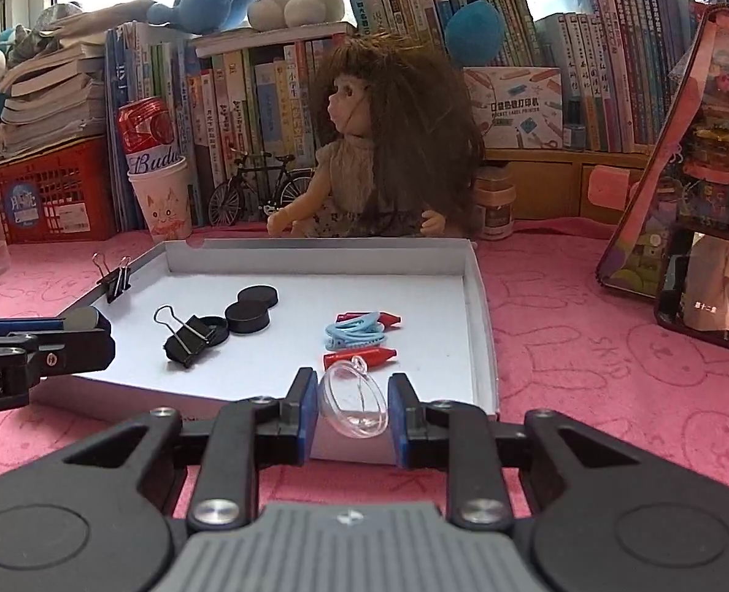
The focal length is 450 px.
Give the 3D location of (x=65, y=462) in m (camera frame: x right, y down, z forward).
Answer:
(-0.051, 0.030, 0.063)

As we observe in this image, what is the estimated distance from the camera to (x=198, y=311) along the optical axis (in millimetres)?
363

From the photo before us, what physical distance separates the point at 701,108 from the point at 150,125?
1.819 ft

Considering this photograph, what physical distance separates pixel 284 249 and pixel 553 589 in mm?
392

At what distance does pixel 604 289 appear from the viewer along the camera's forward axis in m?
0.361

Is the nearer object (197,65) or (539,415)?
(539,415)

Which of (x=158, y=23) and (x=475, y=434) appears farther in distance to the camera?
(x=158, y=23)

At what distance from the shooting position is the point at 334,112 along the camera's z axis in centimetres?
43.0

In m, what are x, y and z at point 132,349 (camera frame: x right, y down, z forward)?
(-0.172, 0.042, 0.309)

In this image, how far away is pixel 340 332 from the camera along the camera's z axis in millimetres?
305

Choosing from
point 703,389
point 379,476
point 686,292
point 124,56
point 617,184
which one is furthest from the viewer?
point 124,56

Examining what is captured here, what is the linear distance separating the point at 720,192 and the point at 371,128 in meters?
0.323

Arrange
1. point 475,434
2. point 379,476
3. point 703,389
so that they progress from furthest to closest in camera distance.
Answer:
point 703,389, point 379,476, point 475,434

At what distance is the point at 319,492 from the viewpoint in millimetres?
199

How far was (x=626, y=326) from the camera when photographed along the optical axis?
1.004 ft

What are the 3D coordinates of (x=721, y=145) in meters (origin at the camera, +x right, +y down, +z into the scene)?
(0.280, -0.111, 0.260)

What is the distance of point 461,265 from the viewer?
394mm

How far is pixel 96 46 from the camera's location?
19.37 inches

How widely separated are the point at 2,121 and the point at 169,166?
0.355 meters

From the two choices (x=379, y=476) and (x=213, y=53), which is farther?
(x=213, y=53)

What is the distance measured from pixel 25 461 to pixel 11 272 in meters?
0.414

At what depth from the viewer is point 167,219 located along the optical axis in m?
0.527

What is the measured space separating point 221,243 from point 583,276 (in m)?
0.344
